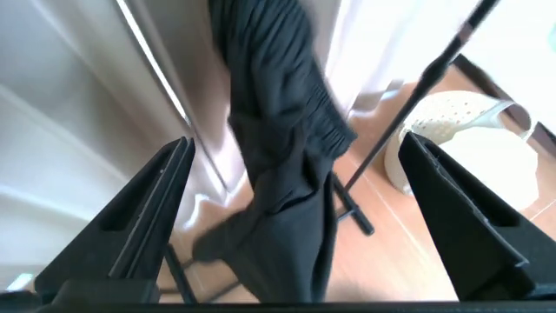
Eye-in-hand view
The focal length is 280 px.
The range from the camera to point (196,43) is 0.541 meters.
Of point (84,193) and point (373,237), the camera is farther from point (373,237).
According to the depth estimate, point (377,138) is 1.377 meters from the camera.
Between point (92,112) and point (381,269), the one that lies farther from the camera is point (381,269).
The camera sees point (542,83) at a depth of 1.244 meters.
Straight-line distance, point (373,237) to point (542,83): 1.014 meters.
